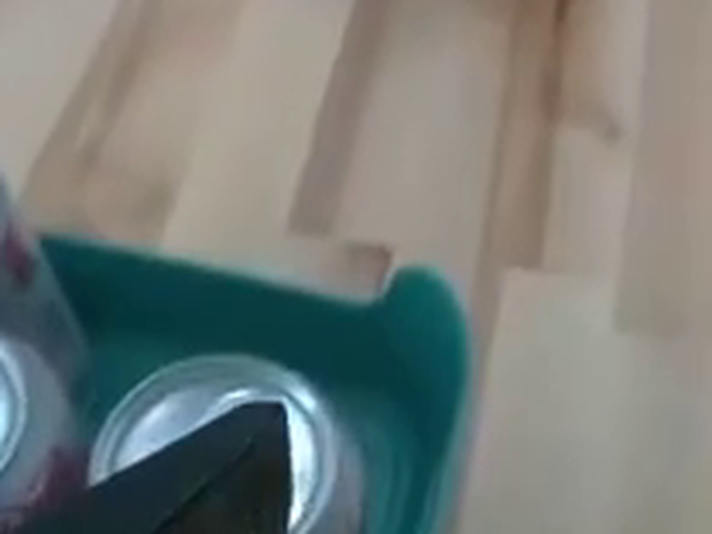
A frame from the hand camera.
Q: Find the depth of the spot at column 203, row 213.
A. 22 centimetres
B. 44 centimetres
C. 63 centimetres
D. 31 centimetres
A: B
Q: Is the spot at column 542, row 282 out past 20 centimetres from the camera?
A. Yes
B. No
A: A
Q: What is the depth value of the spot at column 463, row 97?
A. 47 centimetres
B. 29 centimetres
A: A
